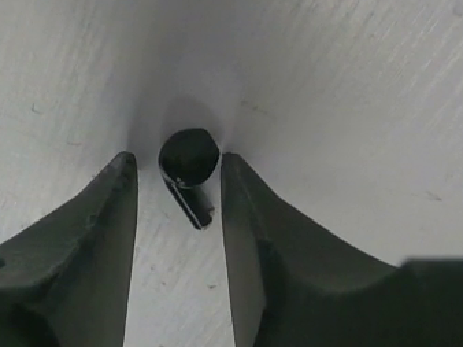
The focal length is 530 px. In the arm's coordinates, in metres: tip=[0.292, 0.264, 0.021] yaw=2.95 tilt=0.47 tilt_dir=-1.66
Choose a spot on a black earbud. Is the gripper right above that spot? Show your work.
Black earbud: pixel (188, 162)
Going straight down, the gripper lands at: (179, 164)
Offset right in the picture ≈ 0.003 m
Offset up in the picture ≈ 0.001 m
Picture right, in the arm's axes = (cos(yaw), sin(yaw)) = (cos(2.95), sin(2.95)) = (-0.982, 0.190)
Picture up, in the arm's axes = (-sin(yaw), cos(yaw)) = (-0.190, -0.982)
Move = offset right · picture right + offset up · picture up = 0.003 · (-0.982, 0.190) + 0.001 · (-0.190, -0.982) = (-0.003, 0.000) m
New position = tip + move = (0.292, 0.264) + (-0.003, 0.000) = (0.289, 0.264) m
Length of the move = √((-0.003)² + 0.000²) = 0.003 m
Lined up (within 0.02 m)? 0.003 < 0.02, so yes
